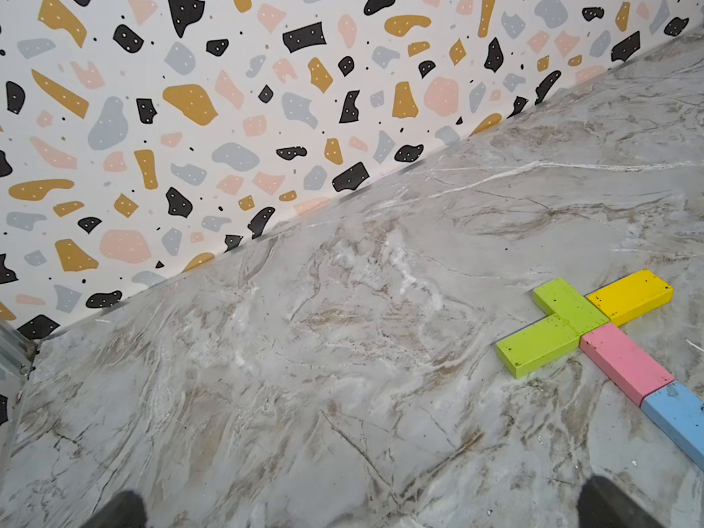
how far forward must the claw go to be level with the yellow block at <626, 299> ~24.1 cm
The yellow block at <626, 299>: left or right of the hand? right
Estimate how much forward motion is left before the fingertips come level with the lime green block at <547, 338>. ~22.1 cm
How far sideways must you move the gripper to be aligned with the lime green block at <547, 338>? right 16.5 cm
